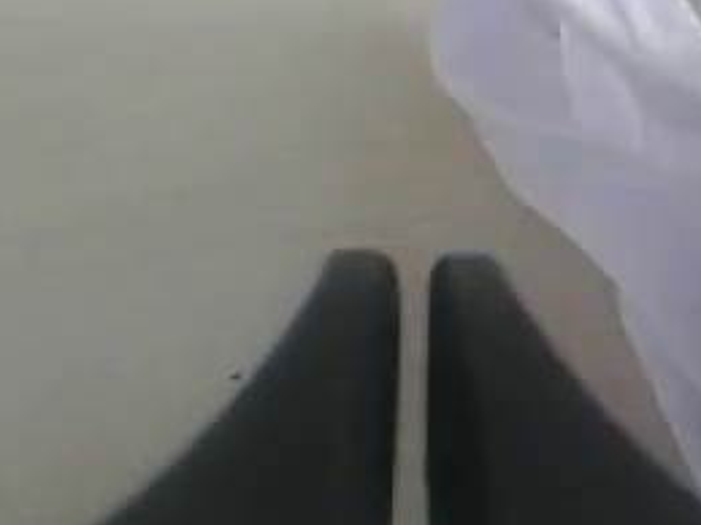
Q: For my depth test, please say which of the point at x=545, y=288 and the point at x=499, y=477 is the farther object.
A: point at x=545, y=288
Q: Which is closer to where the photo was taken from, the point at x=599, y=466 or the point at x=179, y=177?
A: point at x=599, y=466
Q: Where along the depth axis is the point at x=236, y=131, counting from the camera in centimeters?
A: 26.6
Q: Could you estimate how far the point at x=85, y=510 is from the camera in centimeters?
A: 24.5
